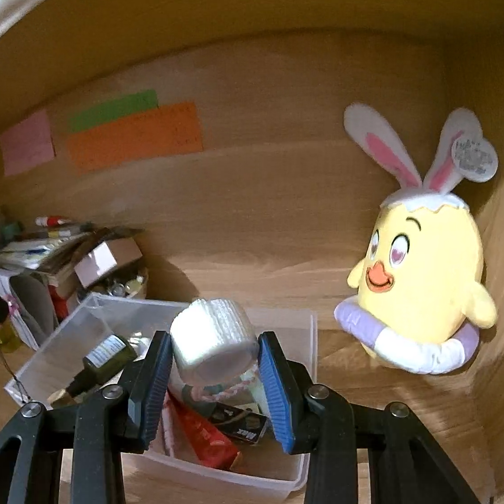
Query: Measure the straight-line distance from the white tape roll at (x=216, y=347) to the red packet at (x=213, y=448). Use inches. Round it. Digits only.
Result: 4
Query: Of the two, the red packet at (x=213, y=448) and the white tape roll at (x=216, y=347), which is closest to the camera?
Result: white tape roll
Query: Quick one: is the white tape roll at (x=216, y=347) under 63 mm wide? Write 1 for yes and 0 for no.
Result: 1
